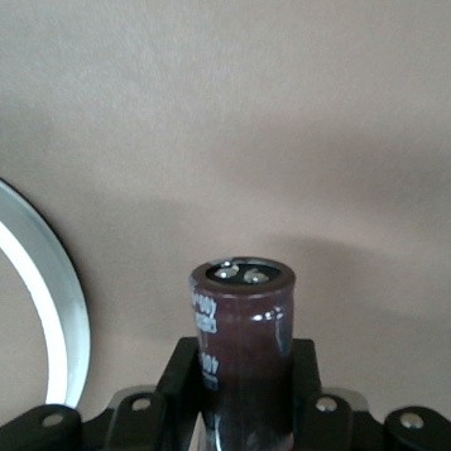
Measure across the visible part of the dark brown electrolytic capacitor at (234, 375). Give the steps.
True span ≈ 2.4 cm
Edges: (202, 375), (291, 375)
Span in the image = 291 - 202 = 89 px
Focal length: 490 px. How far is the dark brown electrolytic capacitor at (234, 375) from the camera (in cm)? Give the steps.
Distance = focal length * true span / span in the image = 490 * 2.4 / 89 = 13.2 cm
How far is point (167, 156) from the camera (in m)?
0.202
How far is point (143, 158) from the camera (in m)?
0.203
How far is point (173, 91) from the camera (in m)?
0.198
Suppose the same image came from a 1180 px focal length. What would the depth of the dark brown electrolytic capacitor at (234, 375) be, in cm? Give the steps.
Distance = focal length * true span / span in the image = 1180 * 2.4 / 89 = 31.8 cm
